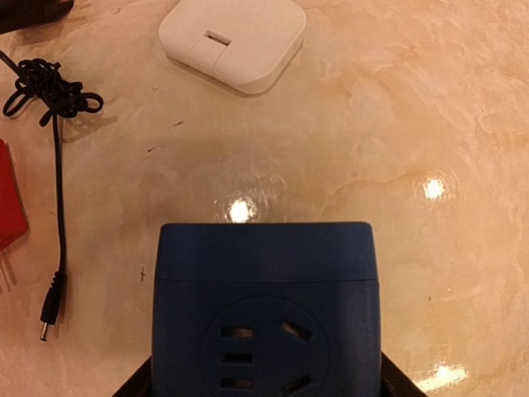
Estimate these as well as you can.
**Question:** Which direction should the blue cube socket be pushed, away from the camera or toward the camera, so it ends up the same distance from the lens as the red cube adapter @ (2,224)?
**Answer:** away from the camera

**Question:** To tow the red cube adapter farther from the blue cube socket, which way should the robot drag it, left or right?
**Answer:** left

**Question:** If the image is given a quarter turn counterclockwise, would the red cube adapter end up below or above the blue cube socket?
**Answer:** below

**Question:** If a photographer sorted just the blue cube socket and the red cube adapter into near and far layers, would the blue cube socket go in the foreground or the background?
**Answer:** the foreground

